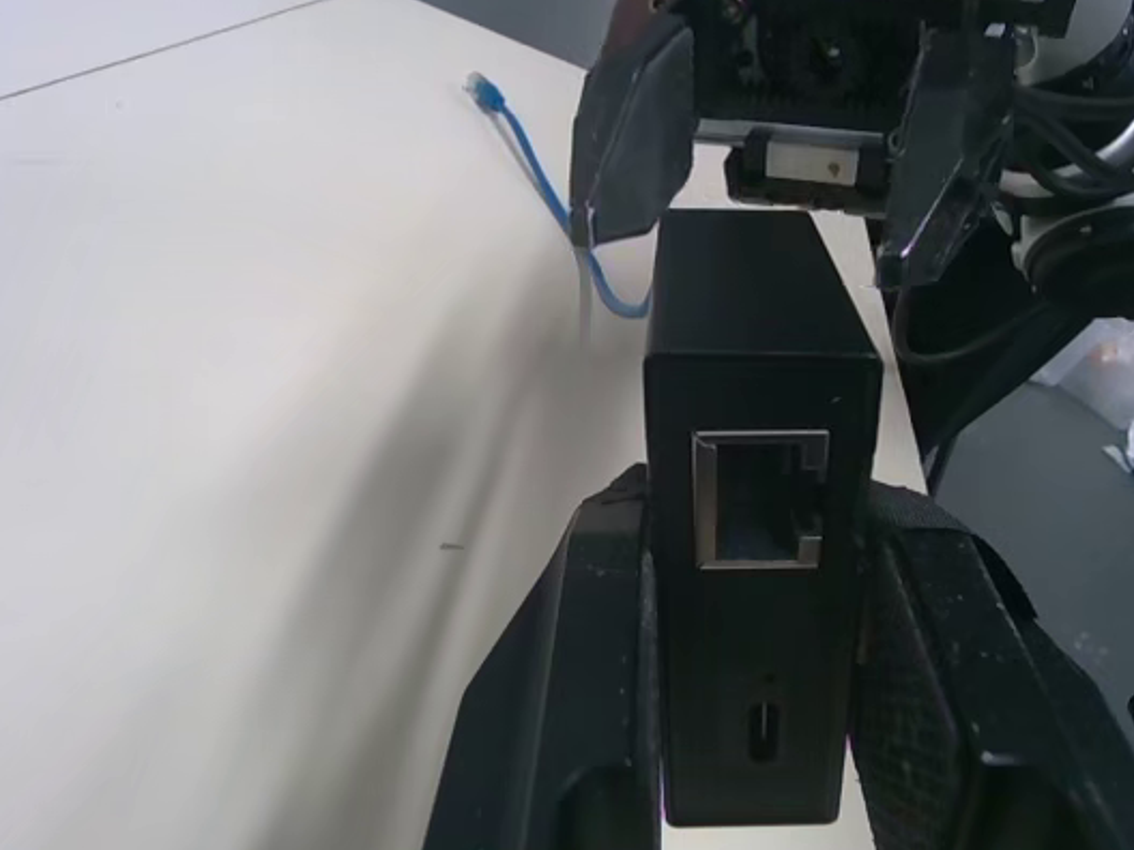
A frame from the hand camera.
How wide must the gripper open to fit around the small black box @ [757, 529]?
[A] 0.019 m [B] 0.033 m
A
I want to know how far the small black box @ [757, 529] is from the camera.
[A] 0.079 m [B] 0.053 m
A
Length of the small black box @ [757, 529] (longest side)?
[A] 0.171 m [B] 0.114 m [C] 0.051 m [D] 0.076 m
D
